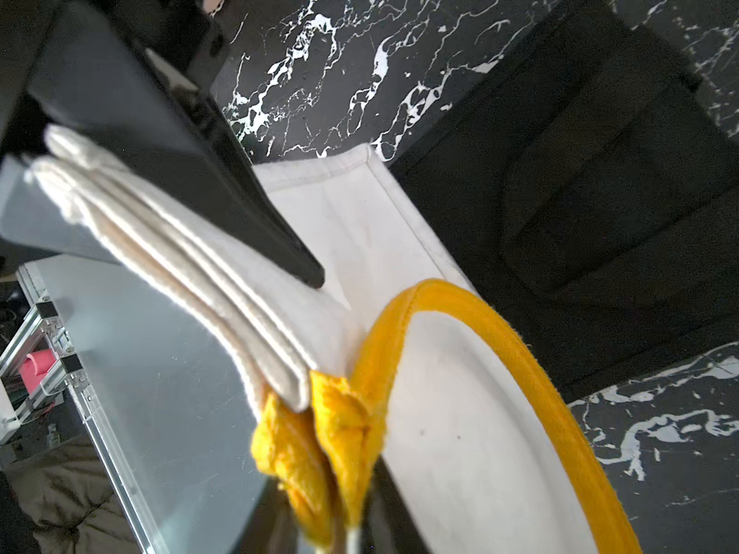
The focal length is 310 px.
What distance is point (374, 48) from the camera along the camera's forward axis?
31.3 centimetres

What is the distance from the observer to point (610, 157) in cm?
26.4

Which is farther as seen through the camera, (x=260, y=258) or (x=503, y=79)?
(x=503, y=79)

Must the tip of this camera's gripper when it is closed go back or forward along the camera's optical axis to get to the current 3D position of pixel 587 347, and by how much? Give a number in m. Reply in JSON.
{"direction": "forward", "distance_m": 0.194}

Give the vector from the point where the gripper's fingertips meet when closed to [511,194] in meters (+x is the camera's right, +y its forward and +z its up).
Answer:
(0.131, 0.191, 0.117)

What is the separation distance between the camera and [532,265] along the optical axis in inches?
11.33

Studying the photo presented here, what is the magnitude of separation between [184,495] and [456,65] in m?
0.663

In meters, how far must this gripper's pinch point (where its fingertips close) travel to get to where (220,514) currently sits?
0.508

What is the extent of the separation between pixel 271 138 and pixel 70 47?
328mm

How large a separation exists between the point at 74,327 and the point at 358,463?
2.334 feet

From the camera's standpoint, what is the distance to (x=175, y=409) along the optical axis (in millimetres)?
454

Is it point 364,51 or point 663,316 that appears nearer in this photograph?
point 663,316

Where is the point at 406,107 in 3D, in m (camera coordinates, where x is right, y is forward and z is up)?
(0.033, 0.311, 0.154)

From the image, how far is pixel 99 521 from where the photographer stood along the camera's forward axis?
0.661 m

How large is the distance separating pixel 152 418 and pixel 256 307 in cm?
56.5

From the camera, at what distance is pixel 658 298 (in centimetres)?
26.1

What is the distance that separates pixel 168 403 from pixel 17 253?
494mm

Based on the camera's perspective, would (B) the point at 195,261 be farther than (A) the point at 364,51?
No

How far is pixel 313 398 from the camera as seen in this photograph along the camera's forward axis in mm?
76

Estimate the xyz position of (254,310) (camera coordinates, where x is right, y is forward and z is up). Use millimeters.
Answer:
(-29, 75, -8)

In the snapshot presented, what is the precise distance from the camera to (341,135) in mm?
333

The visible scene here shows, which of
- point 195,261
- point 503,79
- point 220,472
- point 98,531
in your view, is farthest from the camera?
point 98,531

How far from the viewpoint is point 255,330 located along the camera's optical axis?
76 mm

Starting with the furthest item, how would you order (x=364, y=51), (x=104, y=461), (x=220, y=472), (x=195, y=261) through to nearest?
(x=104, y=461)
(x=220, y=472)
(x=364, y=51)
(x=195, y=261)

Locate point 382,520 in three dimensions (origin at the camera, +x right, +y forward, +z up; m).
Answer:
(0.002, 0.065, -0.047)

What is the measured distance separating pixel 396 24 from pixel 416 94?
6.6 centimetres

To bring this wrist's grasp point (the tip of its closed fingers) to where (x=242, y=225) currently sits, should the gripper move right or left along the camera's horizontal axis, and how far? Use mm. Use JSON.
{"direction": "left", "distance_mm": 21}
